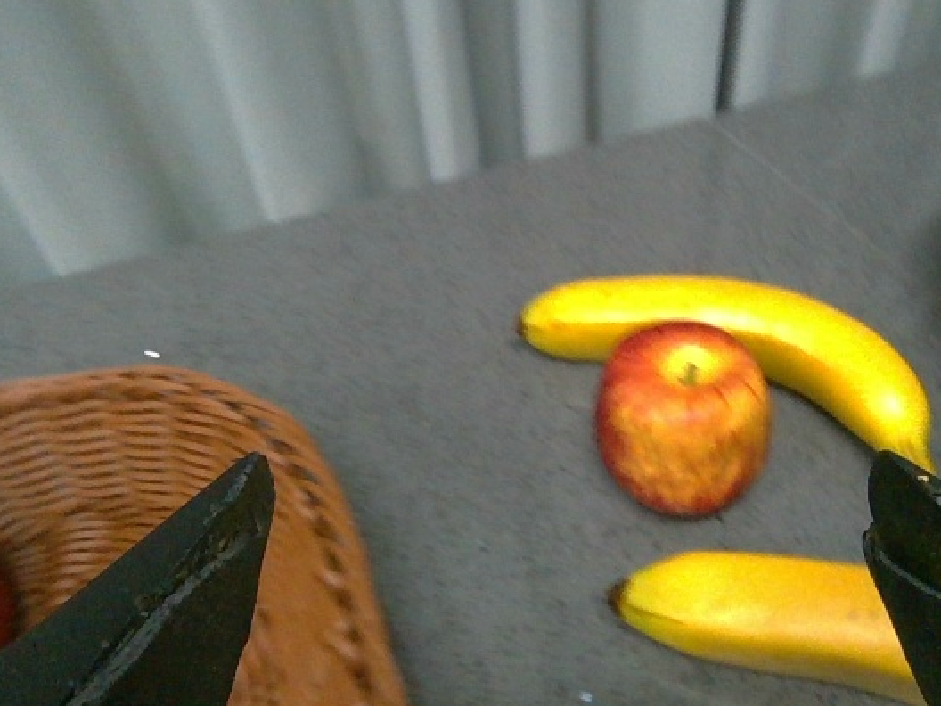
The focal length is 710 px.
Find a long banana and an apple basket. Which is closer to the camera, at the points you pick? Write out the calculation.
Long banana: pixel (781, 615), depth: about 22.9 cm
Apple basket: pixel (52, 469), depth: about 29.0 cm
Compare the depths: 22.9 < 29.0
Answer: long banana
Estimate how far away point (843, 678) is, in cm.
23.0
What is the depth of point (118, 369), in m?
0.288
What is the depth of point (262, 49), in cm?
43.4
